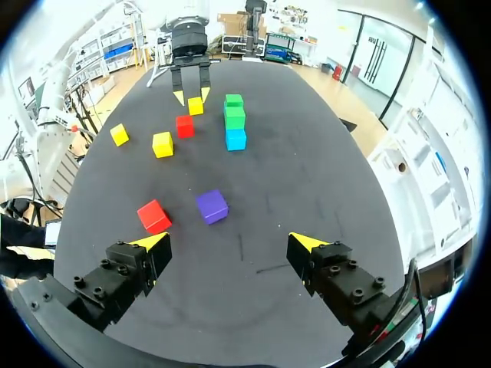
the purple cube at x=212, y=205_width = 31 mm
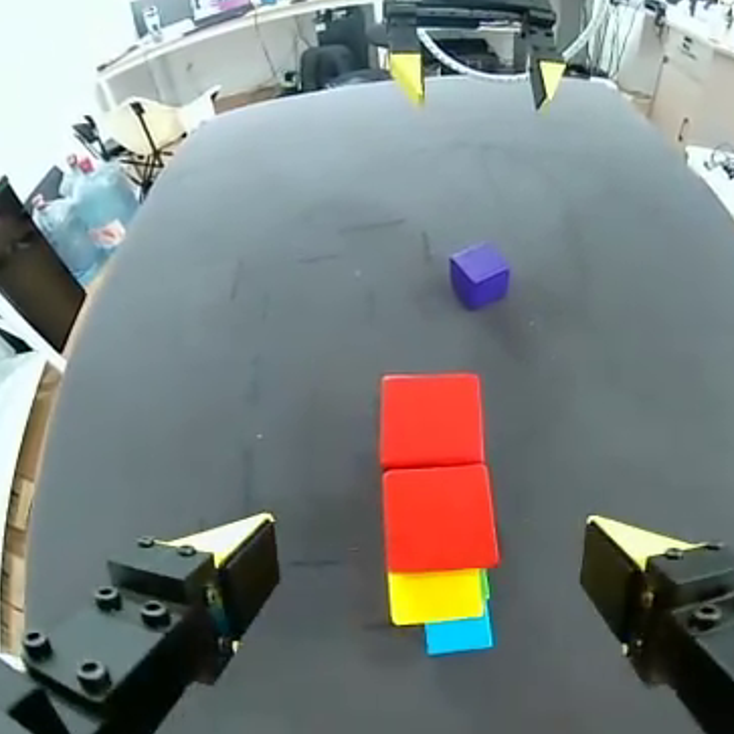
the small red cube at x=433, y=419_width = 31 mm
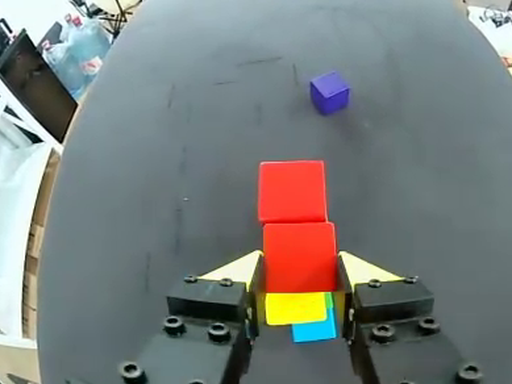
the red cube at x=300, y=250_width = 30 mm
